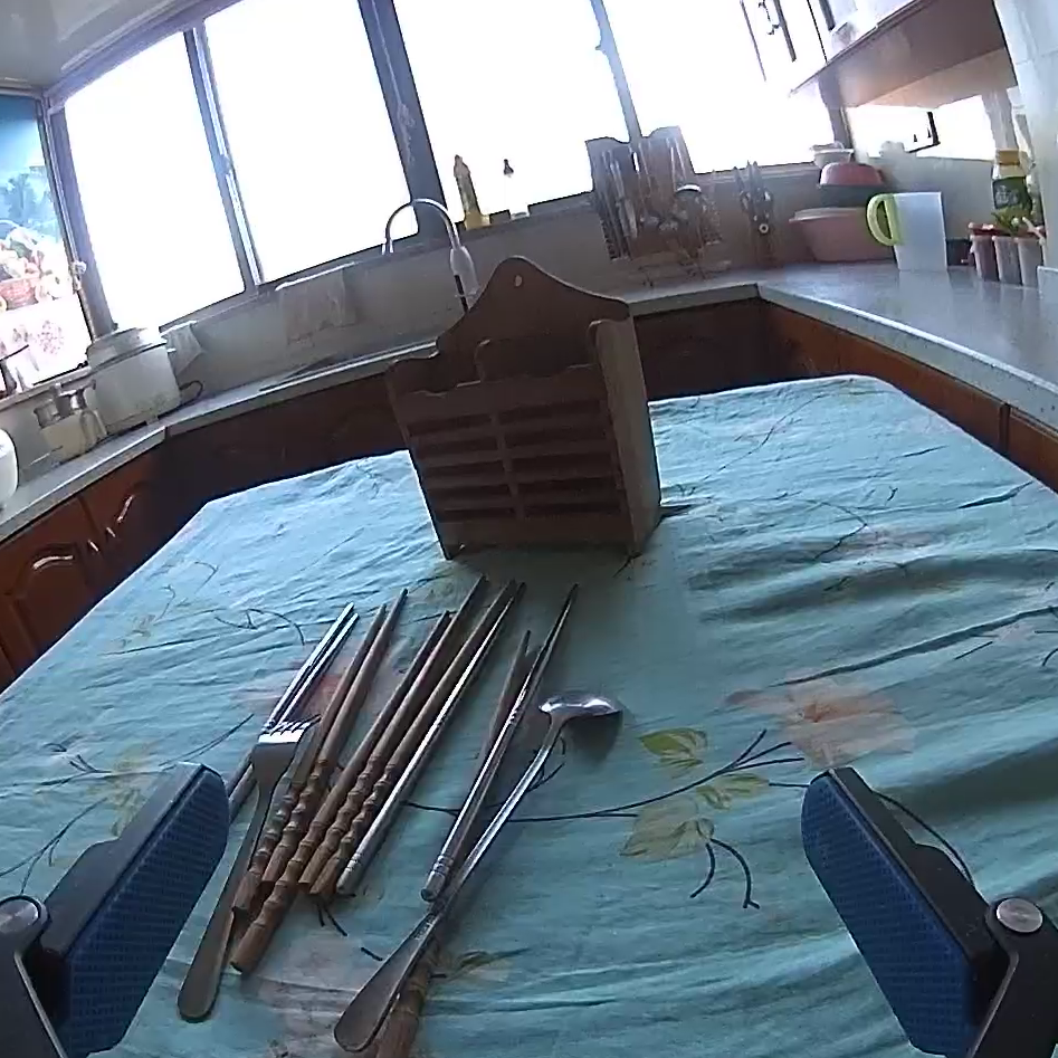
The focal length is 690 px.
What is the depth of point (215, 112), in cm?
180.8
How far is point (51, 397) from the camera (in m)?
1.661
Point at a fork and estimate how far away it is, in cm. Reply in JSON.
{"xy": [283, 743], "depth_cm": 29.0}
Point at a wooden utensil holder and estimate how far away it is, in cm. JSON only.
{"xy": [525, 420], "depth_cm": 39.7}
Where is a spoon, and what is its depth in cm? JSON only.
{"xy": [358, 1026], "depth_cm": 16.4}
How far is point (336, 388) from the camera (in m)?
1.455
